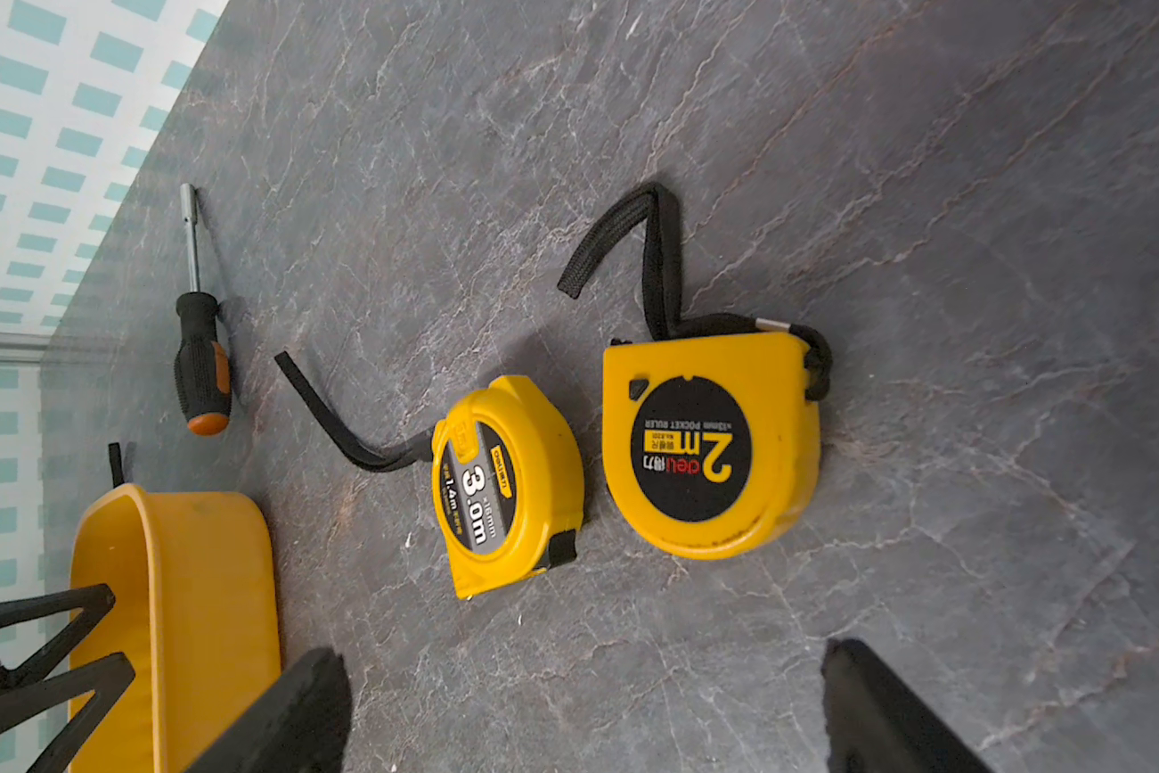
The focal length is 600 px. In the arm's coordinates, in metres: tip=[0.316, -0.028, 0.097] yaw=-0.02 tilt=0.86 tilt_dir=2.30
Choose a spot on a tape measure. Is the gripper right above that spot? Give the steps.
Tape measure: pixel (713, 439)
Spot straight below the gripper: (787, 585)
Error right in the image ~ -0.008 m
Error up in the image ~ 0.037 m
Image right, in the arm's axes = (cos(yaw), sin(yaw)) = (cos(-0.02), sin(-0.02)) = (1.000, -0.020)
Image up, in the arm's axes = (-sin(yaw), cos(yaw)) = (0.020, 1.000)
Move = error right * image right + error up * image up = -0.008 * (1.000, -0.020) + 0.037 * (0.020, 1.000) = (-0.007, 0.037) m
Goal = tip + move = (0.316, -0.028) + (-0.007, 0.037) = (0.309, 0.009) m
Distance to move = sqrt((-0.007)**2 + 0.037**2) = 0.038 m
Lined up (within 0.02 m)? 0.038 >= 0.02, so no
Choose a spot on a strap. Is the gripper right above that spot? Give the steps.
Strap: pixel (321, 409)
Spot straight below the gripper: (787, 585)
Error right in the image ~ -0.246 m
Error up in the image ~ 0.050 m
Image right, in the arm's axes = (cos(yaw), sin(yaw)) = (cos(-0.02), sin(-0.02)) = (1.000, -0.020)
Image up, in the arm's axes = (-sin(yaw), cos(yaw)) = (0.020, 1.000)
Move = error right * image right + error up * image up = -0.246 * (1.000, -0.020) + 0.050 * (0.020, 1.000) = (-0.245, 0.055) m
Goal = tip + move = (0.316, -0.028) + (-0.245, 0.055) = (0.071, 0.027) m
Distance to move = sqrt((-0.245)**2 + 0.055**2) = 0.251 m
Lined up (within 0.02 m)? 0.251 >= 0.02, so no
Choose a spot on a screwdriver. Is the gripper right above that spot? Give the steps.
Screwdriver: pixel (202, 361)
Spot straight below the gripper: (787, 585)
Error right in the image ~ -0.369 m
Error up in the image ~ 0.081 m
Image right, in the arm's axes = (cos(yaw), sin(yaw)) = (cos(-0.02), sin(-0.02)) = (1.000, -0.020)
Image up, in the arm's axes = (-sin(yaw), cos(yaw)) = (0.020, 1.000)
Move = error right * image right + error up * image up = -0.369 * (1.000, -0.020) + 0.081 * (0.020, 1.000) = (-0.367, 0.088) m
Goal = tip + move = (0.316, -0.028) + (-0.367, 0.088) = (-0.051, 0.060) m
Distance to move = sqrt((-0.367)**2 + 0.088**2) = 0.377 m
Lined up (within 0.02 m)? 0.377 >= 0.02, so no
